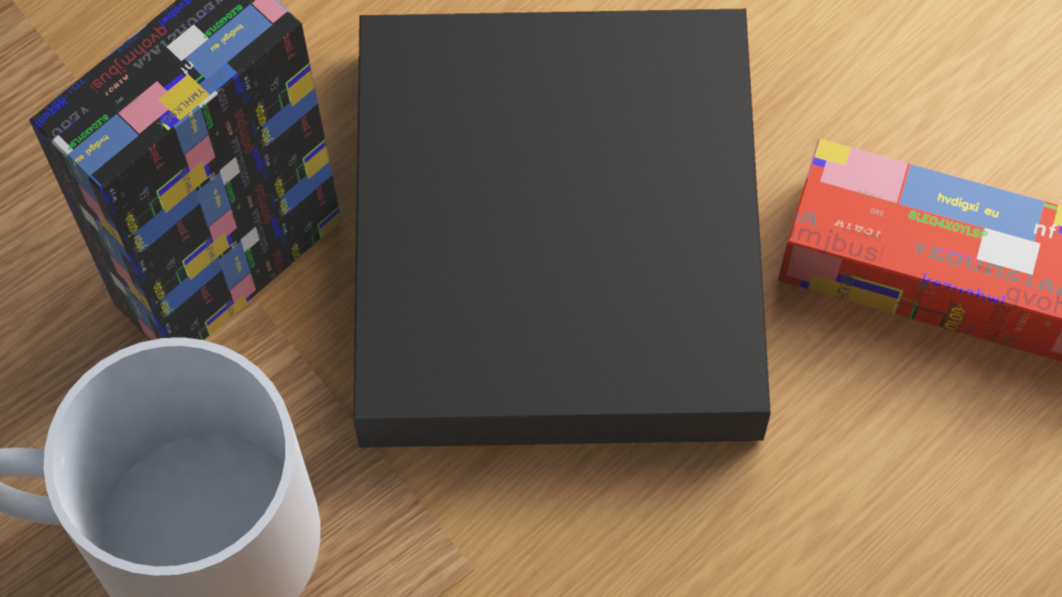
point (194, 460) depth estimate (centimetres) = 85.7
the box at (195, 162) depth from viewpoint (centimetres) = 76.6
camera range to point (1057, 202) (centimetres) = 90.1
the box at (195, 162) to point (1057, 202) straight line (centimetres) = 35.0
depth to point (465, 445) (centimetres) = 86.2
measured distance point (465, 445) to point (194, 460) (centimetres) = 10.2
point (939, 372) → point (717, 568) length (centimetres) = 11.7
